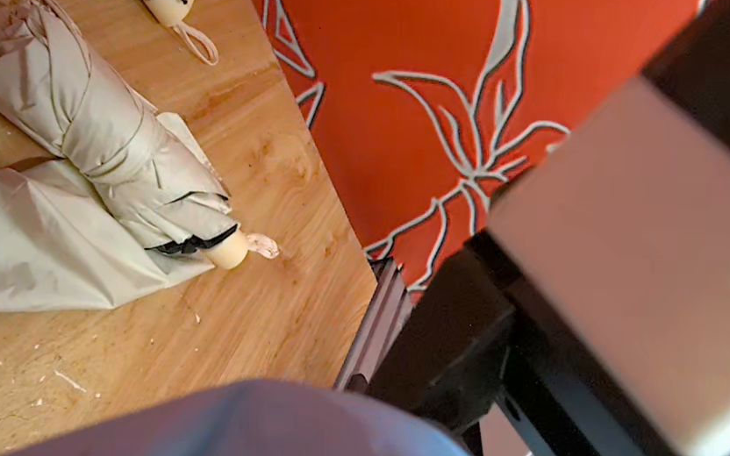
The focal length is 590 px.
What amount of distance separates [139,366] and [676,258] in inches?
13.39

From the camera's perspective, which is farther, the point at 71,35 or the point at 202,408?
the point at 71,35

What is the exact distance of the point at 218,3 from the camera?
0.553m

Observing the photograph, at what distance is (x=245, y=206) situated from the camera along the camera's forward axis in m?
0.500

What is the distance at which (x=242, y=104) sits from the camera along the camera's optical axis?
0.543 meters

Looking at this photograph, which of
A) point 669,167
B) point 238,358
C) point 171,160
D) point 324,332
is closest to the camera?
point 669,167

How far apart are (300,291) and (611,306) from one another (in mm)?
490

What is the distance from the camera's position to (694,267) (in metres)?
0.060

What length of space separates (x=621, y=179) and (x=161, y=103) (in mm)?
421

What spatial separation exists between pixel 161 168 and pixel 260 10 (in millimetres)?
416

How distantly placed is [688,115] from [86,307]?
0.312 m

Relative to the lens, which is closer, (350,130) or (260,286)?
(260,286)

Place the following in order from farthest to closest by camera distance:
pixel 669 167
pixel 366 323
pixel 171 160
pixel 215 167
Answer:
pixel 366 323 > pixel 215 167 > pixel 171 160 > pixel 669 167

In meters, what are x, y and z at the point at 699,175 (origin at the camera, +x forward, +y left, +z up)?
(0.062, -0.034, 0.005)

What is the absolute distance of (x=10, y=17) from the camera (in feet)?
0.921

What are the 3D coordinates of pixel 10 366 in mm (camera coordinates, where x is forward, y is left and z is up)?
(277, 172, -64)

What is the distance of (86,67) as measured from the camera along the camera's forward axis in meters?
0.297

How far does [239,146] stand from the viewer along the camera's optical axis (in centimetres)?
51.5

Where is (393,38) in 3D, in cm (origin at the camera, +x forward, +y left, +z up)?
(67.7, -3.0, 19.2)

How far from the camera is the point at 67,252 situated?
11.62 inches

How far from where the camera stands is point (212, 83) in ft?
1.663

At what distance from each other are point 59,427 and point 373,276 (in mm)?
449
